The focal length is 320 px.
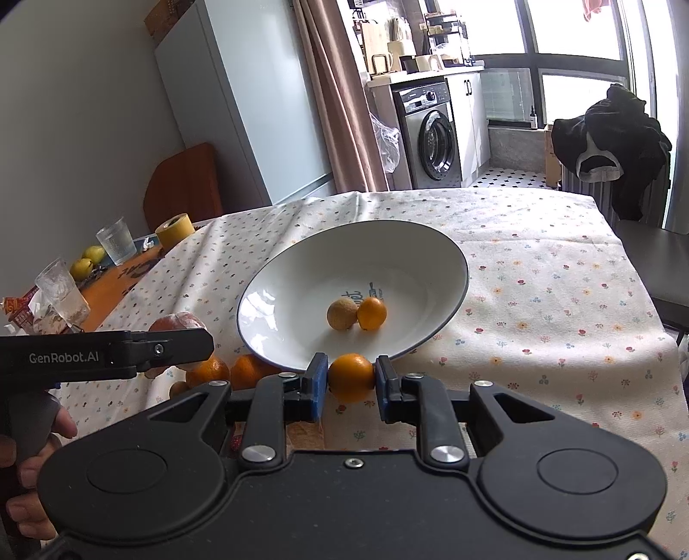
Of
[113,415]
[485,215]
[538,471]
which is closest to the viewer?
[538,471]

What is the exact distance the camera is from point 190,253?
1.727ft

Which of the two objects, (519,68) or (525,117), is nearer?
(519,68)

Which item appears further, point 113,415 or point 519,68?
point 519,68

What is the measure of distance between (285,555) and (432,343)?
8.93 inches

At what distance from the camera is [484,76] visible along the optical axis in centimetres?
218.6

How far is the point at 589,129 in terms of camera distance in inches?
30.17

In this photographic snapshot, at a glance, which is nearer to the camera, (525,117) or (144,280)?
(144,280)

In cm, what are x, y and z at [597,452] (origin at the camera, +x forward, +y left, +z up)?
(4.5, -5.1, -3.5)

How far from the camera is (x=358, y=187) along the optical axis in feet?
4.348

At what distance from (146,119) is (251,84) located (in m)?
0.602

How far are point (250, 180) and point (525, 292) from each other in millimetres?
1042

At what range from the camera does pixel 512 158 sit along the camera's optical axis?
237.6 centimetres

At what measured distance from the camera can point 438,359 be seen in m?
0.231

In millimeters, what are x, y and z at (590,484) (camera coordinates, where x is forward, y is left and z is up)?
(38, -43, -37)

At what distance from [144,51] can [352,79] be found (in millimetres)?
990

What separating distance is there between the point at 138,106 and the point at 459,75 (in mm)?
2025

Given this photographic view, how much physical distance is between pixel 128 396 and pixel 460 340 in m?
0.340

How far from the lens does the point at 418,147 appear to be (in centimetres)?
165.9

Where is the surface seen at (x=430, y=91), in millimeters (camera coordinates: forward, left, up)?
(1624, -455, 1140)

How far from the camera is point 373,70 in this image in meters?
1.445

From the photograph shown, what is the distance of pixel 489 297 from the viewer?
0.272 m

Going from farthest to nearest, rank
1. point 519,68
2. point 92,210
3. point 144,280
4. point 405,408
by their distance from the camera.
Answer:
point 519,68
point 92,210
point 144,280
point 405,408
